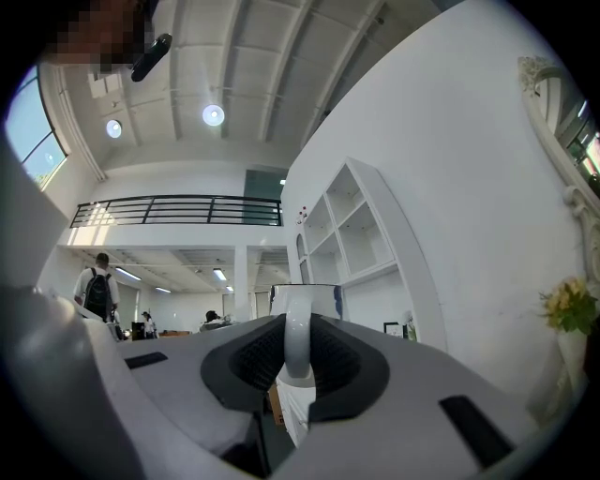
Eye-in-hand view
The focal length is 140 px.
- farther object (point (219, 310) | point (188, 252)): point (219, 310)
- point (188, 252) → point (266, 269) length: 8.0 feet
- point (191, 132) → point (219, 310) length: 25.3 feet
- sensor-to-point (213, 259) distance: 11.2 feet
- point (191, 132) camera range: 10.4 feet
- farther from lens, point (266, 269) or point (306, 189): point (266, 269)
- point (292, 156) depth from viewpoint: 15.0 feet
